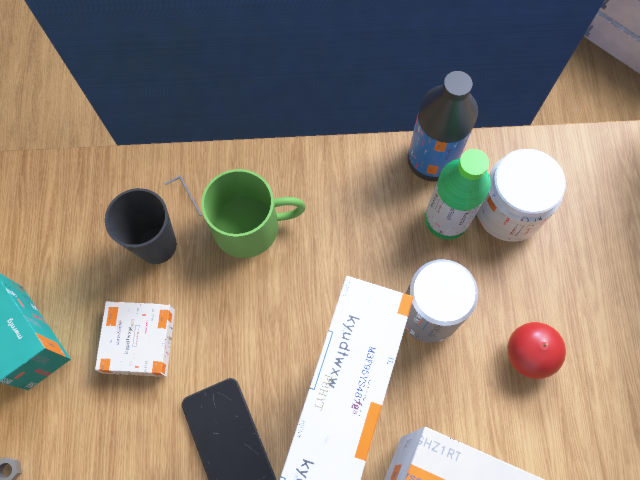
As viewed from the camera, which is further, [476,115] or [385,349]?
[476,115]

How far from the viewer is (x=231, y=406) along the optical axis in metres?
0.80

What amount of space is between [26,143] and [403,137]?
1305 millimetres

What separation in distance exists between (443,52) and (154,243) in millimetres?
728

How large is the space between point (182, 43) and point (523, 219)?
69.9 centimetres

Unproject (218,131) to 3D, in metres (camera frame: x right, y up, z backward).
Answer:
(-0.224, 0.239, -1.503)

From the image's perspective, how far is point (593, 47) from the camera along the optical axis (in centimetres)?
193.2

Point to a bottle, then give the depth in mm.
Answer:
(458, 195), 750 mm

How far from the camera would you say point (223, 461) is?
778 mm

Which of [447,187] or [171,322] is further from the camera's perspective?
[171,322]

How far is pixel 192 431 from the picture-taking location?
2.587 feet

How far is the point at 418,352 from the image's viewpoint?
0.82m

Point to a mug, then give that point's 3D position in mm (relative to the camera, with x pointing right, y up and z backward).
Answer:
(244,211), at (-97, 37, -880)

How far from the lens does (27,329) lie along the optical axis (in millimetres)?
754

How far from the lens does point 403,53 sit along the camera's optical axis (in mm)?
1254

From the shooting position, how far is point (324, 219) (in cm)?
88.0

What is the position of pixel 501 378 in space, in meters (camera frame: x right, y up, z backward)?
(0.217, -0.165, -0.814)

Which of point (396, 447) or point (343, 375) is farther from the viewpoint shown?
point (396, 447)

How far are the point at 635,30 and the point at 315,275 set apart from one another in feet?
4.53
